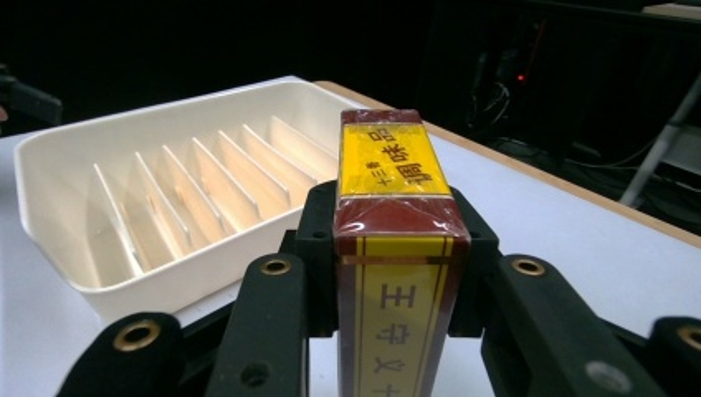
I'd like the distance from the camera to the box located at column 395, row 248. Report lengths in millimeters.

Roughly 72 mm.

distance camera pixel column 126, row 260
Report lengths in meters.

Roughly 0.278 m.

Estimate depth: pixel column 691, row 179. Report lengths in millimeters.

Roughly 1245 mm.

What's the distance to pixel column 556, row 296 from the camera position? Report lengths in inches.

Roughly 2.5 in.

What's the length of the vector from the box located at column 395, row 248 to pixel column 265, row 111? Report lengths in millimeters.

Roughly 309 mm.

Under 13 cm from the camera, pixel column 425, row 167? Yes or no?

Yes.

